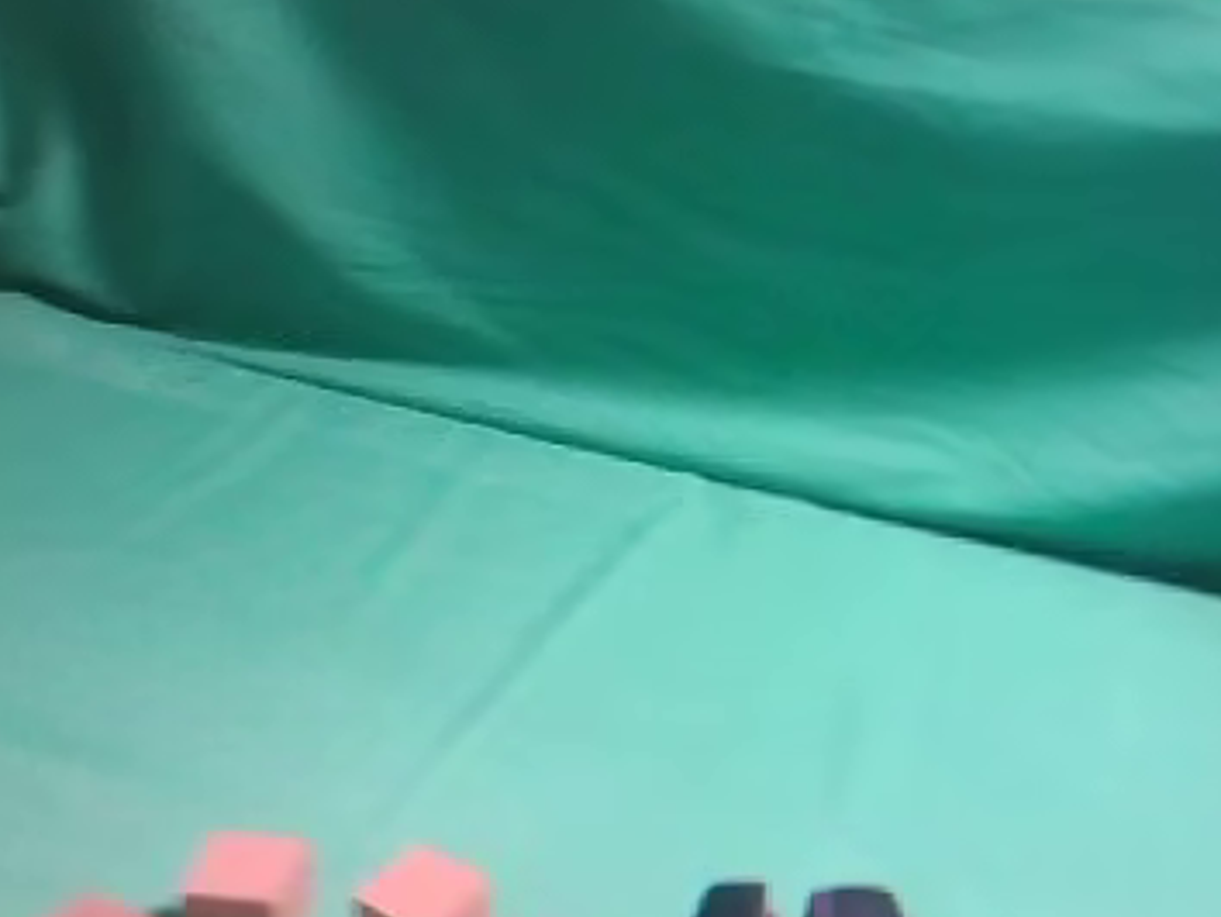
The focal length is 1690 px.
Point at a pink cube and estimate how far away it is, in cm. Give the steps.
Position in the image: (246, 904)
Edge pixels: (184, 892), (307, 905)
Span in pixels = √((307 − 184)² + (905 − 892)²) = 124 px
Real span ≈ 3.7 cm
Depth = focal length × real span ÷ span in pixels = 1690 × 3.7 ÷ 124 = 50.4 cm
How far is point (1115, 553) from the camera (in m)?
0.772
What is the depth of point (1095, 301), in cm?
73.9
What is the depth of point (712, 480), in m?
0.819
